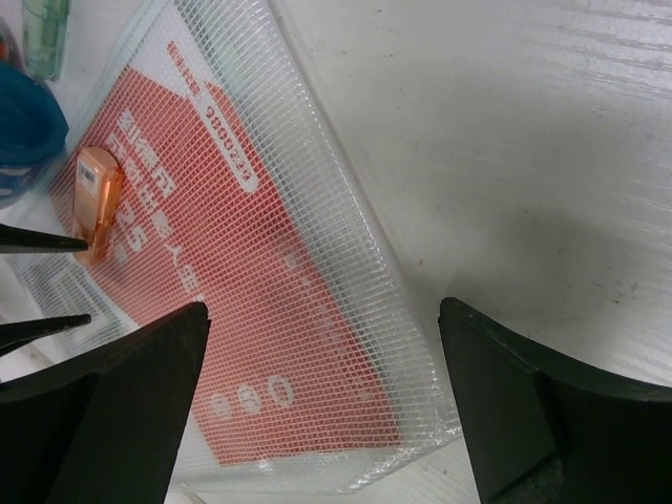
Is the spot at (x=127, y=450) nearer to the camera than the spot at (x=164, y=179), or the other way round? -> the spot at (x=127, y=450)
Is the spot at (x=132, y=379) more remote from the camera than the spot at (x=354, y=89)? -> nope
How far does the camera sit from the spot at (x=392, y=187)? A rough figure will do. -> ~15 centimeters
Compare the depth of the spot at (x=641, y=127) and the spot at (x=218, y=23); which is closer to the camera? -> the spot at (x=641, y=127)
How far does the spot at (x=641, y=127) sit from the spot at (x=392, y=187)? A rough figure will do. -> ~7 centimeters
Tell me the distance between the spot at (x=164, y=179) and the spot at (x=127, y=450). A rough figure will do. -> ~15 centimeters
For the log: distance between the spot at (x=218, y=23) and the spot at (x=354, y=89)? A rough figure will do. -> ~7 centimeters
